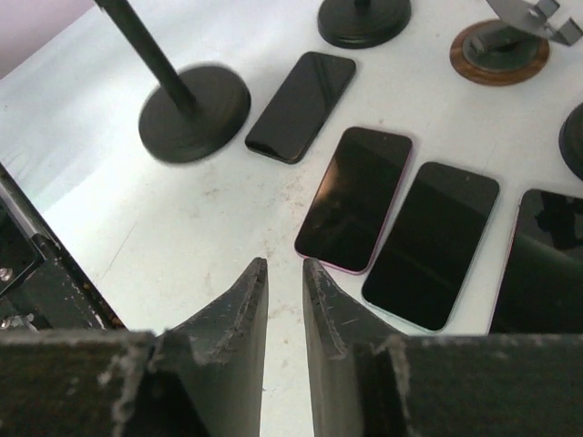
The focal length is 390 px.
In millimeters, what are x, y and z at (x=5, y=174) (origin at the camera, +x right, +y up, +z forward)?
(-377, 58, 506)

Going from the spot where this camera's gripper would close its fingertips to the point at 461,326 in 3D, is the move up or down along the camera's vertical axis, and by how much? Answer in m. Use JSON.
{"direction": "down", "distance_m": 0.065}

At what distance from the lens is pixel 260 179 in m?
0.407

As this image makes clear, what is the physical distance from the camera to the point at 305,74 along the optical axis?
45.3 centimetres

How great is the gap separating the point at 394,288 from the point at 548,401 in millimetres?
299

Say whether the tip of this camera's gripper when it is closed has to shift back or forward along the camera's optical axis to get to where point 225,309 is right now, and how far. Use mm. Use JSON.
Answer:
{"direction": "back", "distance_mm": 56}

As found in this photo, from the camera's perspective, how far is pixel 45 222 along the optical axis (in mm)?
459

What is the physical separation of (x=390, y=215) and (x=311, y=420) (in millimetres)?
181

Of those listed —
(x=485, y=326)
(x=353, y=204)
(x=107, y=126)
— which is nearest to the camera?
(x=485, y=326)

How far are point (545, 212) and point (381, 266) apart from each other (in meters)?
0.139

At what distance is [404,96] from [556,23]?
16.0 centimetres

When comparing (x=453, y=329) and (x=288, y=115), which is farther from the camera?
(x=288, y=115)

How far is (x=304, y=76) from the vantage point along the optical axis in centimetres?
45.1

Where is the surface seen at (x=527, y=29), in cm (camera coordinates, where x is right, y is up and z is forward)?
(21.7, 17.4, 35.9)

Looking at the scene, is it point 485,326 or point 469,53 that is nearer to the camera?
point 485,326

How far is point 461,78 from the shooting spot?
1.342ft

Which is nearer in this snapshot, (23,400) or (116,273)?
(23,400)

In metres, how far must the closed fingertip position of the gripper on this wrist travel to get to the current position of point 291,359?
0.196

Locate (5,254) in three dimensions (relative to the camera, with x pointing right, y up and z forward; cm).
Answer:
(-31.6, -4.0, 42.5)

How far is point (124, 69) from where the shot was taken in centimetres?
54.5

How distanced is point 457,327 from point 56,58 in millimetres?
662

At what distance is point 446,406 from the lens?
0.101 ft

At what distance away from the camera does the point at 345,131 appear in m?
0.400

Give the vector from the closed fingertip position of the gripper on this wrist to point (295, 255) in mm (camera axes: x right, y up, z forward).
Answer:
(7, -16, 211)

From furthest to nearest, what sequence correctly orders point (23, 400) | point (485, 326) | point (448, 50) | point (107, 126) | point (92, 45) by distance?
point (92, 45)
point (107, 126)
point (448, 50)
point (485, 326)
point (23, 400)

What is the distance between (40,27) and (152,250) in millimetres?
510

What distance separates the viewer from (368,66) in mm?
445
